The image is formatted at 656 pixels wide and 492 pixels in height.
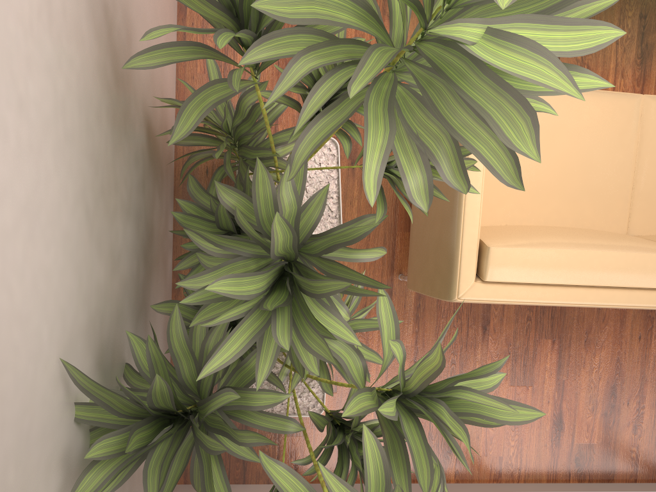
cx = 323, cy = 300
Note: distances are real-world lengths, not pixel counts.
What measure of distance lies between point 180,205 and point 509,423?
1.22m

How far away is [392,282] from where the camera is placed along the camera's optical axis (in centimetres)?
272

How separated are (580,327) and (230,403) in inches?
80.0

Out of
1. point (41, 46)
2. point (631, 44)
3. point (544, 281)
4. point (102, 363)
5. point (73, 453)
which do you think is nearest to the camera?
point (41, 46)

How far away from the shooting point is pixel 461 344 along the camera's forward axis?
9.17 ft

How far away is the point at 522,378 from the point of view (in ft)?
9.35

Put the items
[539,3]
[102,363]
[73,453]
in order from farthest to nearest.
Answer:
[102,363], [73,453], [539,3]

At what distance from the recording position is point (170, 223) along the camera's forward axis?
2.51 m

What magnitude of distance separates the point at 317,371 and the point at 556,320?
184 centimetres

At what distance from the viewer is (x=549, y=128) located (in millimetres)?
2289

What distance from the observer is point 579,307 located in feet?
9.33

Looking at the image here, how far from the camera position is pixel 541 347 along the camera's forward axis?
2.84 metres

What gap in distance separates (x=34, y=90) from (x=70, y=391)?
618mm

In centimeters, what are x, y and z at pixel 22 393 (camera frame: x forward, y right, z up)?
(98, -52, -16)

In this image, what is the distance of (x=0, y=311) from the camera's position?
89cm

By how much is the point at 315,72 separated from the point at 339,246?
22.0 inches

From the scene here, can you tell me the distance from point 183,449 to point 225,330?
353mm

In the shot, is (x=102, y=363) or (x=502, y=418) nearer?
(x=502, y=418)

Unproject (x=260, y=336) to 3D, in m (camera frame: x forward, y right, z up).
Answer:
(1.28, -0.14, -0.08)

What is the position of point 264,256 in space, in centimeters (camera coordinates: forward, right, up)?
(152, -16, 12)

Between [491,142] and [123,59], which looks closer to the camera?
[491,142]

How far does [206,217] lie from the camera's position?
1928 mm

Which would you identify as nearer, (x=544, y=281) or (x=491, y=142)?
(x=491, y=142)
